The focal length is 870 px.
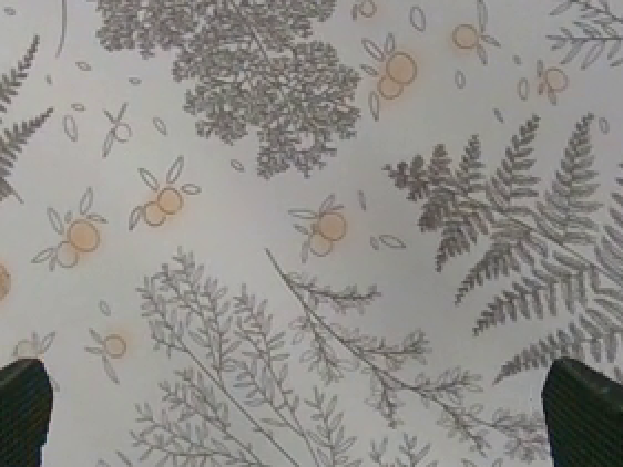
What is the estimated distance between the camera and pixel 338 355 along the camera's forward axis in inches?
12.19

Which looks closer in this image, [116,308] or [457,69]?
[457,69]

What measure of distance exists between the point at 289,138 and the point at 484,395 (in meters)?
0.113

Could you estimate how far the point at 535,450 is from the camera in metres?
0.297

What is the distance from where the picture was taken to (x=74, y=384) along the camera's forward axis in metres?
0.328

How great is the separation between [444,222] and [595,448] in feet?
0.600

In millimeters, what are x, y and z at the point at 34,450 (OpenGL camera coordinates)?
(-45, -35, -140)

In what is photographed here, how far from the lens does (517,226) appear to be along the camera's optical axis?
299mm

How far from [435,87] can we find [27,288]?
6.69 inches

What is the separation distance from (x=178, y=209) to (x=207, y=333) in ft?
0.153

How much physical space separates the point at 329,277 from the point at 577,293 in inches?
3.35

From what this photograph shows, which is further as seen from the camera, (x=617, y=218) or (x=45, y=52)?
(x=45, y=52)

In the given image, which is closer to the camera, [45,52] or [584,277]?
[584,277]

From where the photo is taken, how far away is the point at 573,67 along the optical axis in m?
0.295

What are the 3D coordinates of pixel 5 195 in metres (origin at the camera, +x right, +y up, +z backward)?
(-0.117, 0.014, -0.333)

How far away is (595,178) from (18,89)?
0.700 ft

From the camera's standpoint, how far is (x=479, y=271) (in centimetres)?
30.1

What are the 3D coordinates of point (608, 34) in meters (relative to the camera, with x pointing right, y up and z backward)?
(0.099, 0.066, -0.293)

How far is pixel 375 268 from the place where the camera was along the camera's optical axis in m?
0.307

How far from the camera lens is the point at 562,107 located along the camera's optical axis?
296mm

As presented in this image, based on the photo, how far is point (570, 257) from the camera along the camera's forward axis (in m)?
0.295
